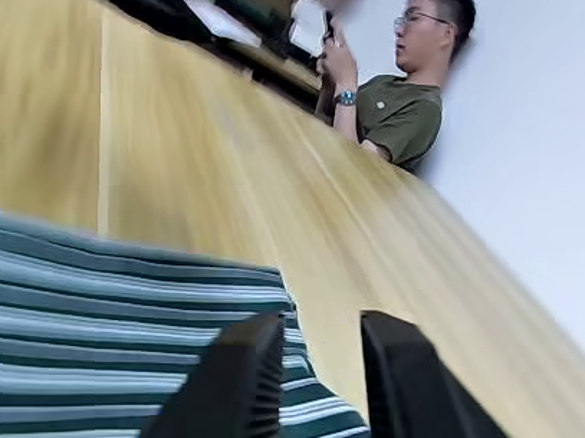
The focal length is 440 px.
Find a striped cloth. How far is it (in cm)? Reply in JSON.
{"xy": [26, 343], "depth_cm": 21.5}
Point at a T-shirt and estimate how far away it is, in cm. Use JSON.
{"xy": [400, 114], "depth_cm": 114.1}
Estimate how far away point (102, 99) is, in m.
0.47
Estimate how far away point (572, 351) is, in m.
0.79
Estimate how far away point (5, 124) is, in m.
0.34
